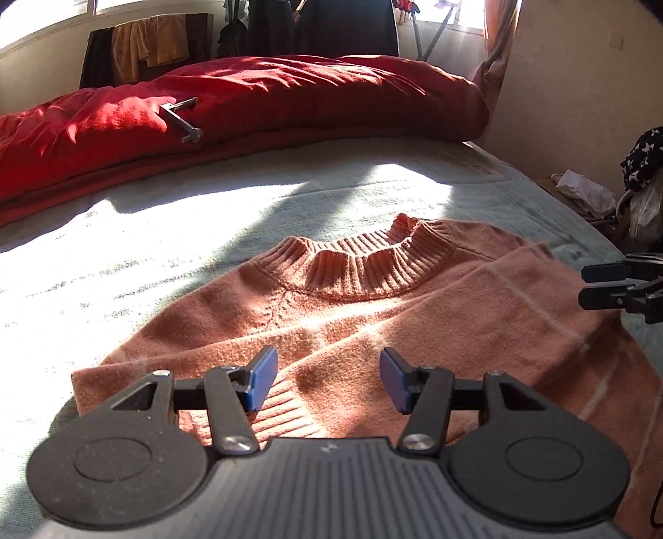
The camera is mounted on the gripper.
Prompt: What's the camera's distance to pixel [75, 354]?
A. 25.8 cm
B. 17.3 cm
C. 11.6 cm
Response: B. 17.3 cm

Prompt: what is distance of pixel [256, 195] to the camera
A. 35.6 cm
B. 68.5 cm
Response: A. 35.6 cm

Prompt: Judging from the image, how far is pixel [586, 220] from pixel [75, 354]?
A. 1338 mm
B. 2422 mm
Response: A. 1338 mm

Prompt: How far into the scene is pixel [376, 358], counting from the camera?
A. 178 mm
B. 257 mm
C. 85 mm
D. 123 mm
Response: A. 178 mm

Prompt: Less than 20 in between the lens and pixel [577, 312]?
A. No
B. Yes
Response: B. Yes

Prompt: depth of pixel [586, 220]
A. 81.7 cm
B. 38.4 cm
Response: A. 81.7 cm

